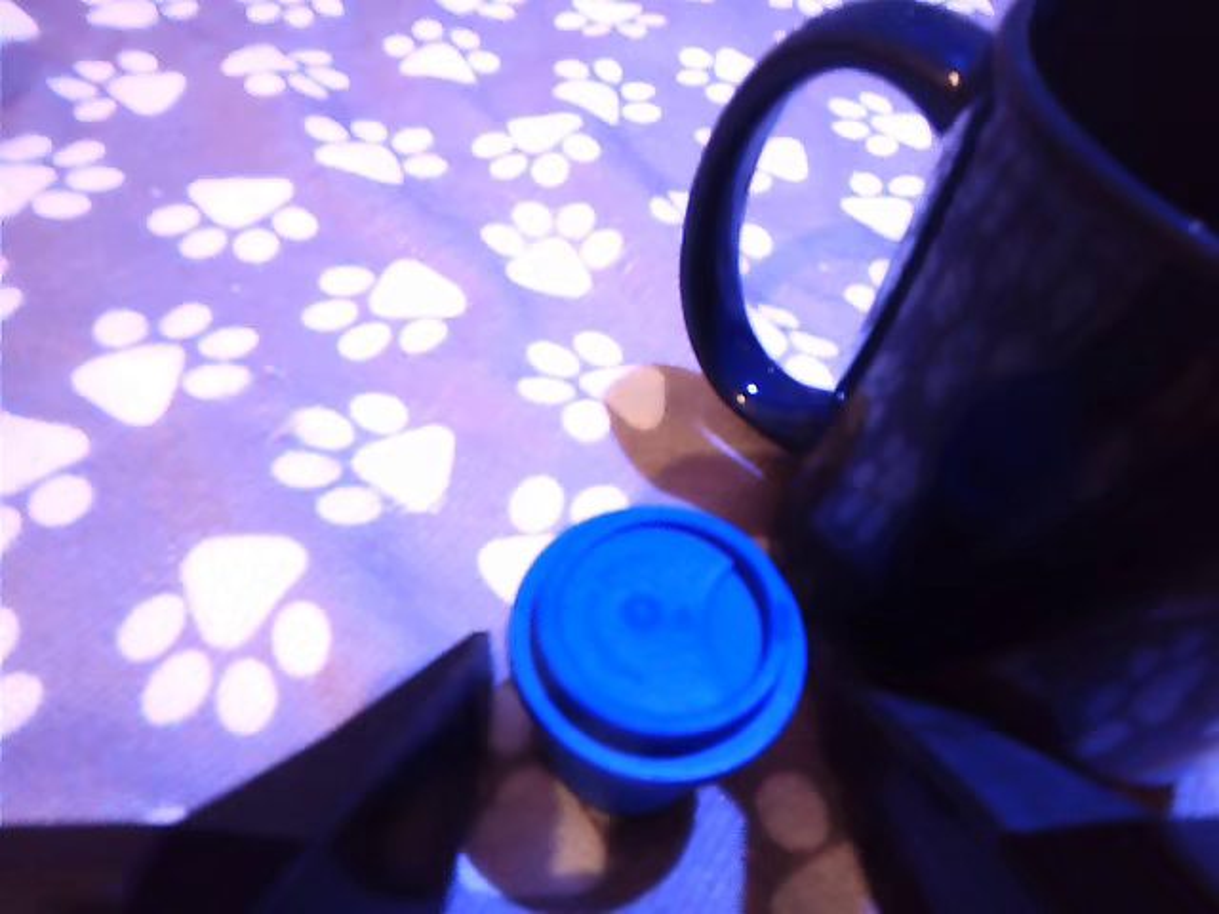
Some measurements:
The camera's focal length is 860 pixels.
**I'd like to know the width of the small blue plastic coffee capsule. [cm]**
approx. 3.4 centimetres

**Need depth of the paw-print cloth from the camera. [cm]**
approx. 19.2 centimetres

